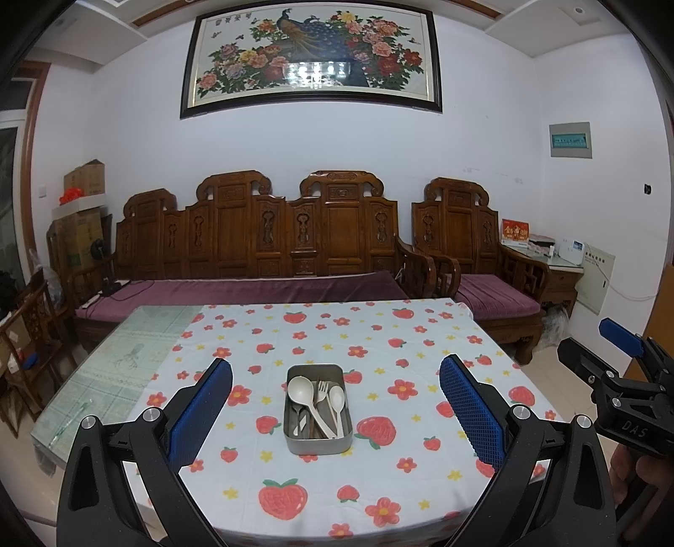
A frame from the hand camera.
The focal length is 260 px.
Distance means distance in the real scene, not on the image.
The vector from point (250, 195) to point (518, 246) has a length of 6.4 ft.
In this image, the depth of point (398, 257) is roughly 5.1 ft.
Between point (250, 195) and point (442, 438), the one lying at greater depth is point (250, 195).
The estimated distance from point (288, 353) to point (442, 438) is 1.5 ft.
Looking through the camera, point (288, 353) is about 2.3 ft away.
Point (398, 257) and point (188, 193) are 4.8 ft apart.
